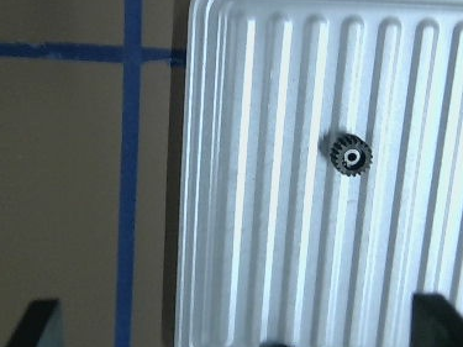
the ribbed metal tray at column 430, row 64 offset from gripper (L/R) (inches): right 4.7
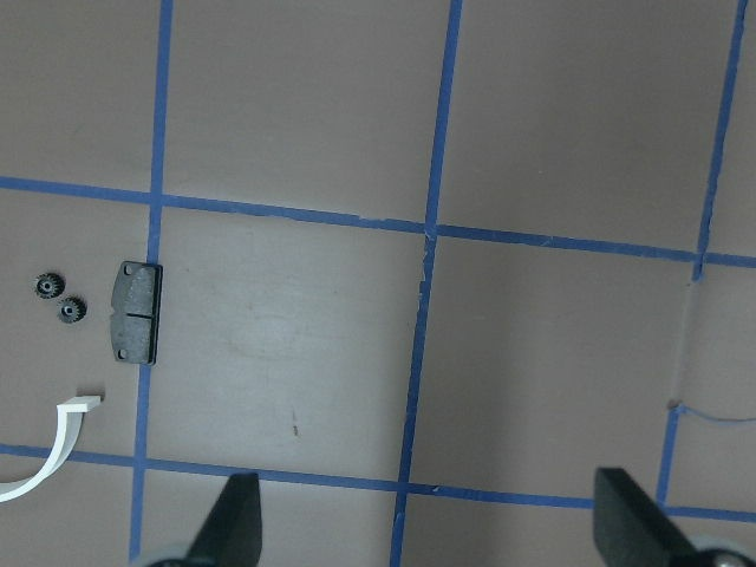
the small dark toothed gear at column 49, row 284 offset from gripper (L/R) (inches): left 12.0
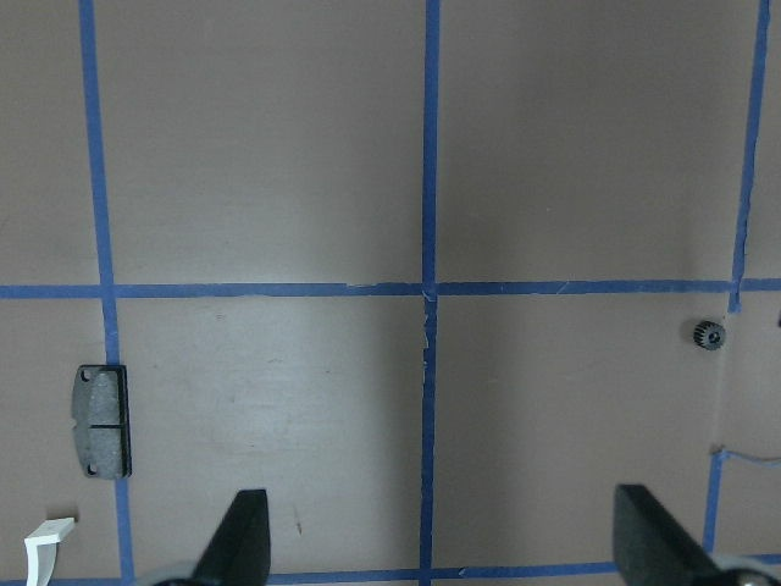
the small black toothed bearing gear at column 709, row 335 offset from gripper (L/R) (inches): right 9.2
